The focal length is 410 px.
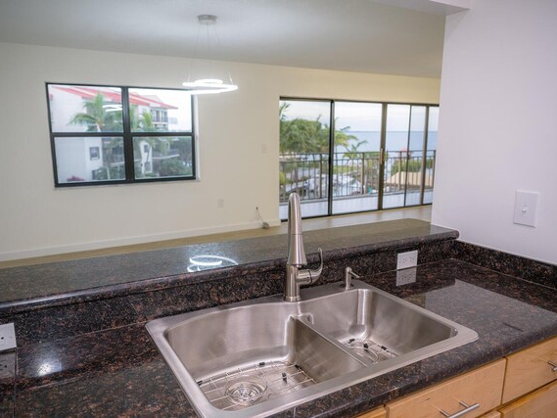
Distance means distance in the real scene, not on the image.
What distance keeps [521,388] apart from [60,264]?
148 centimetres

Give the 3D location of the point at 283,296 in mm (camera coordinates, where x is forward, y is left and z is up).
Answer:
(1413, -16, -297)

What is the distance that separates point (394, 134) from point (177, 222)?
4438mm

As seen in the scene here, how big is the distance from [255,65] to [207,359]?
17.9 feet

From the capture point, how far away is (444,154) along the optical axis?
75.7 inches

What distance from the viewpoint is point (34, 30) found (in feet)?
13.2

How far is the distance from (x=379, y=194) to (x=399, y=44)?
3557 millimetres

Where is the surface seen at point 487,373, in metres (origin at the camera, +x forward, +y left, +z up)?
(1.10, -0.55, -0.43)

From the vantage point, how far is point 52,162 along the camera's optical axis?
195 inches

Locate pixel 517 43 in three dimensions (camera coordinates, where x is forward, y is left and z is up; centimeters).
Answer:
(159, -90, 63)

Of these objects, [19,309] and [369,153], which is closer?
[19,309]

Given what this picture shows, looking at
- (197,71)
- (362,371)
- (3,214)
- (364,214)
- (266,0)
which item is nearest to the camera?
(362,371)

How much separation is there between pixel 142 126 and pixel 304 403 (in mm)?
5249

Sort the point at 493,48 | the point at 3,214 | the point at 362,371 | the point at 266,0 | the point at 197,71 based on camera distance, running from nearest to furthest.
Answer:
the point at 362,371 → the point at 493,48 → the point at 266,0 → the point at 3,214 → the point at 197,71

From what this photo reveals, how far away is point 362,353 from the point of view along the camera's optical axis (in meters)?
1.40

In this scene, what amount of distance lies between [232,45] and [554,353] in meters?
4.46

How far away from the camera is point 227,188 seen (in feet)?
20.0

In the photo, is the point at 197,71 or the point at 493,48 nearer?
the point at 493,48

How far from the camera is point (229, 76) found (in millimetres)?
5899

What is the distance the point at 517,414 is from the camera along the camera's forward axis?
1.21 meters

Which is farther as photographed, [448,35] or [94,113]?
[94,113]

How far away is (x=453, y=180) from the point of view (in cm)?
190

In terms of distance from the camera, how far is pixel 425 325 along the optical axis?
1313mm
